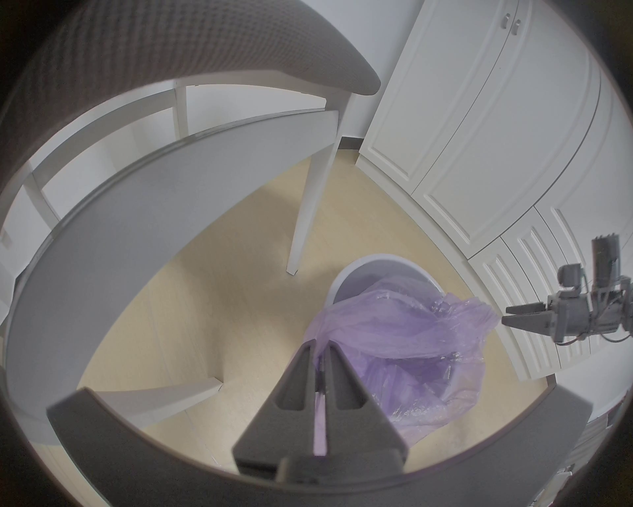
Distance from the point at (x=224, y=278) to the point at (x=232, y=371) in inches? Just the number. 8.8
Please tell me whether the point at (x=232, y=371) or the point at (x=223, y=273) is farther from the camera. point at (x=223, y=273)
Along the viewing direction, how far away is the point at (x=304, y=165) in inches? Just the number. 32.0
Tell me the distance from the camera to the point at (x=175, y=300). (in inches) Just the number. 13.4
